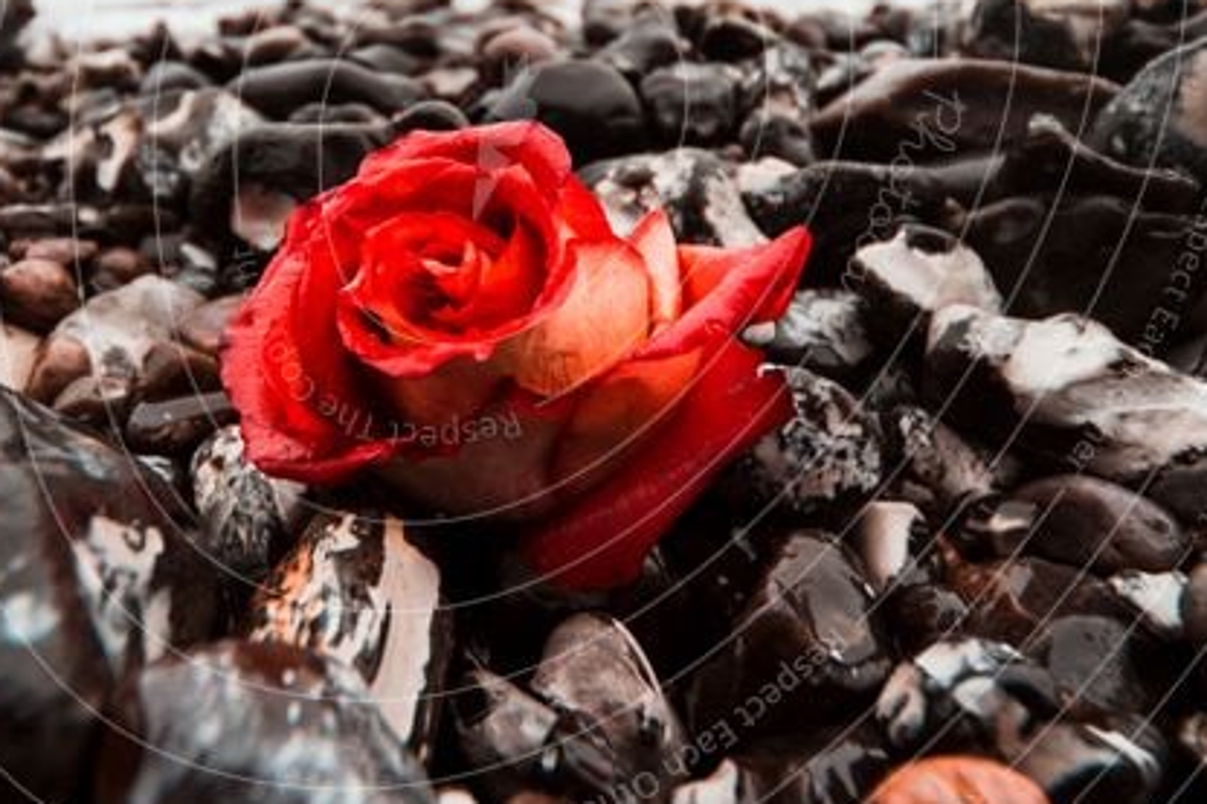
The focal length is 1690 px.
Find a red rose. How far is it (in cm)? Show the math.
Pixel: (509, 349)
Edges: (248, 303), (787, 402)
Span in the image = √((787 − 248)² + (402 − 303)²) = 548 px
Actual span ≈ 7.3 cm
Distance = focal length × actual span / span in the image = 1690 × 7.3 / 548 = 22.5 cm
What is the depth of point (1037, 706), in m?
0.22
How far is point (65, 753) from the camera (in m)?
0.20
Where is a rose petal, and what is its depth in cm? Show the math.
Pixel: (660, 477)
Edges: (552, 581), (776, 372)
Span in the image = √((776 − 552)² + (581 − 372)²) = 306 px
Actual span ≈ 4.2 cm
Distance = focal length × actual span / span in the image = 1690 × 4.2 / 306 = 23.2 cm
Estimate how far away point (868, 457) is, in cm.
25.5
